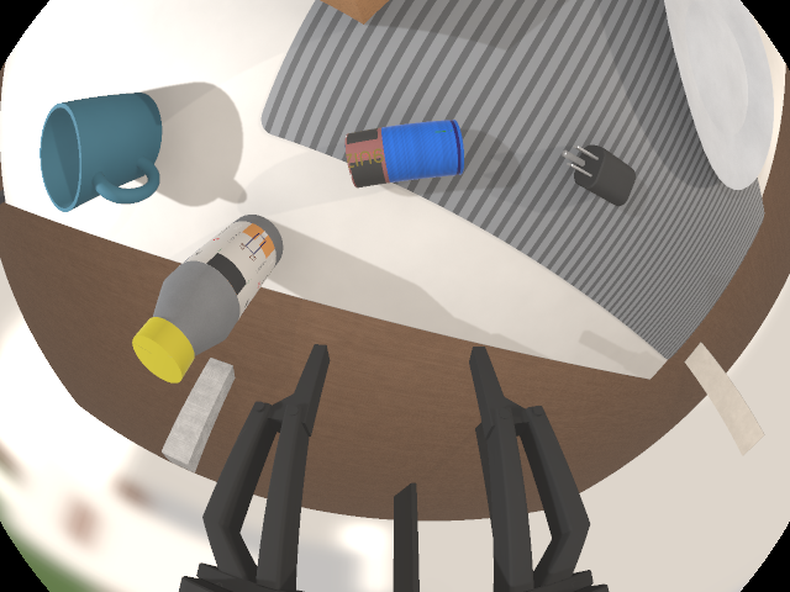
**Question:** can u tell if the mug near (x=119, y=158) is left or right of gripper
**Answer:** Left!

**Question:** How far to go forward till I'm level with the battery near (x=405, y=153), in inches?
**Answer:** Something like 2.0 inches.

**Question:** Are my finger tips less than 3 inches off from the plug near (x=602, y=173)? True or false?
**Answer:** False

